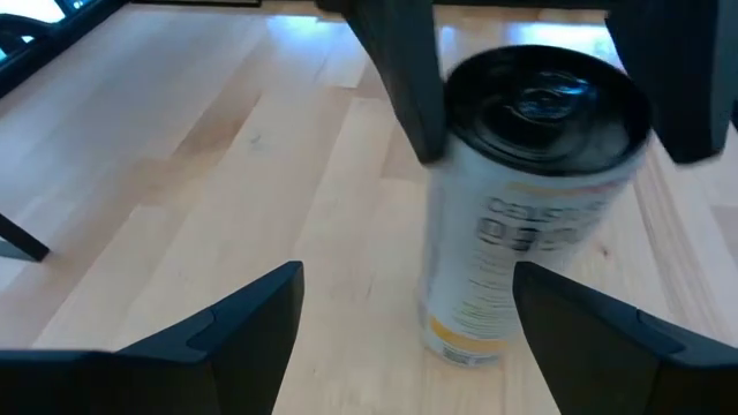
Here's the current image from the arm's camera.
Imagine wiping the image blank with a sideways stroke beginning at the right border. Does the black metal bar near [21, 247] vanish ahead of the centre point?
Answer: No.
In a 1x2 grid whose cells are indexed by decreasing x, which cell contains the black metal bar, column 1 or column 0?
Answer: Column 1.
